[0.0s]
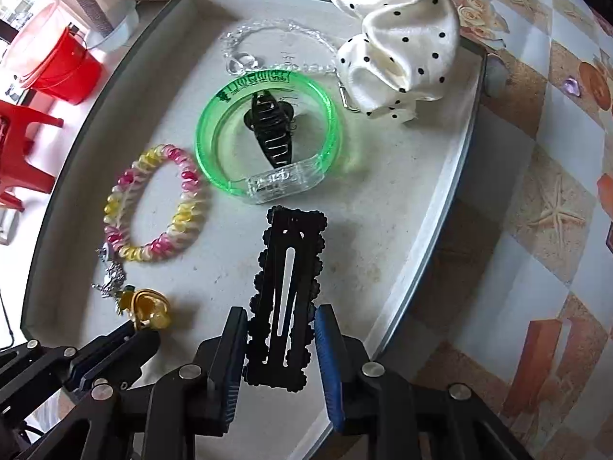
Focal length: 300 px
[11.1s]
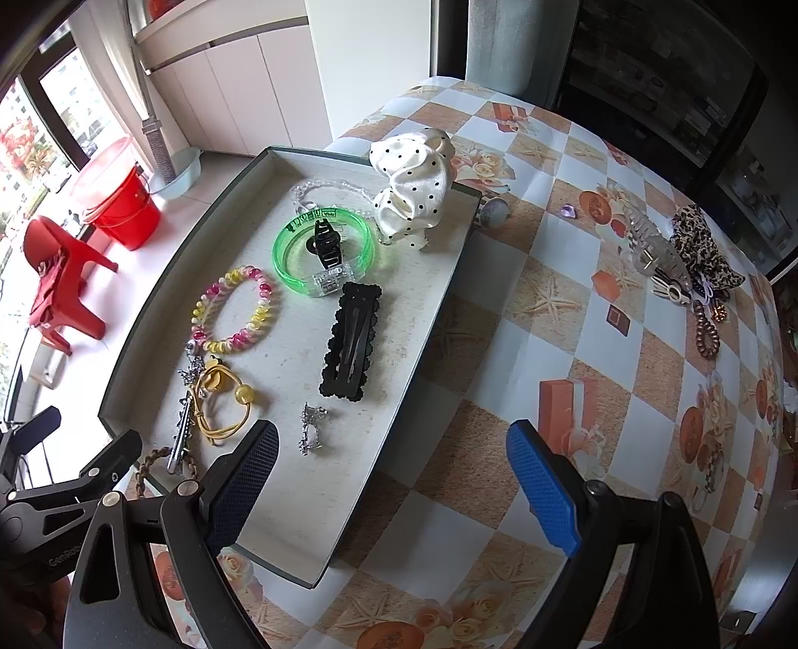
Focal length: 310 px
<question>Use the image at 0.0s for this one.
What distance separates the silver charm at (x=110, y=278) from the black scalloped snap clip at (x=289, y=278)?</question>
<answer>Somewhere around 119 mm.</answer>
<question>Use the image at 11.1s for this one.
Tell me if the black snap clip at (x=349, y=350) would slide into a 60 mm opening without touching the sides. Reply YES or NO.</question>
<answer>YES</answer>
